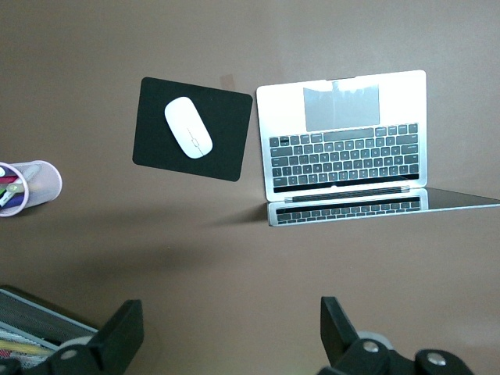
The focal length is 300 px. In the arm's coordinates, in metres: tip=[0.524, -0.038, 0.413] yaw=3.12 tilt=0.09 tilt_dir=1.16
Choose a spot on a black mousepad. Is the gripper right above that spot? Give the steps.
Black mousepad: pixel (224, 111)
Going straight down, the gripper lands at: (254, 186)
Gap right in the image ≈ -0.052 m
Gap up in the image ≈ 0.140 m
Image right, in the arm's axes = (cos(yaw), sin(yaw)) = (cos(3.12), sin(3.12)) = (-1.000, 0.022)
Image up, in the arm's axes = (-sin(yaw), cos(yaw)) = (-0.022, -1.000)
Move = gap right · image right + gap up · image up = -0.052 · (-1.000, 0.022) + 0.140 · (-0.022, -1.000) = (0.049, -0.141) m
Goal = tip + move = (0.524, -0.038) + (0.049, -0.141) = (0.573, -0.179) m
Length of the move = √(0.049² + (-0.141)²) = 0.149 m
Lined up (within 0.02 m)? 0.149 ≥ 0.02, so no
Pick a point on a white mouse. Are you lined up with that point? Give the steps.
White mouse: pixel (183, 117)
Going straight down, the gripper lands at: (254, 186)
Gap right in the image ≈ -0.123 m
Gap up in the image ≈ 0.128 m
Image right, in the arm's axes = (cos(yaw), sin(yaw)) = (cos(3.12), sin(3.12)) = (-1.000, 0.022)
Image up, in the arm's axes = (-sin(yaw), cos(yaw)) = (-0.022, -1.000)
Move = gap right · image right + gap up · image up = -0.123 · (-1.000, 0.022) + 0.128 · (-0.022, -1.000) = (0.120, -0.131) m
Goal = tip + move = (0.524, -0.038) + (0.120, -0.131) = (0.644, -0.169) m
Length of the move = √(0.120² + (-0.131)²) = 0.178 m
Lined up (within 0.02 m)? 0.178 ≥ 0.02, so no
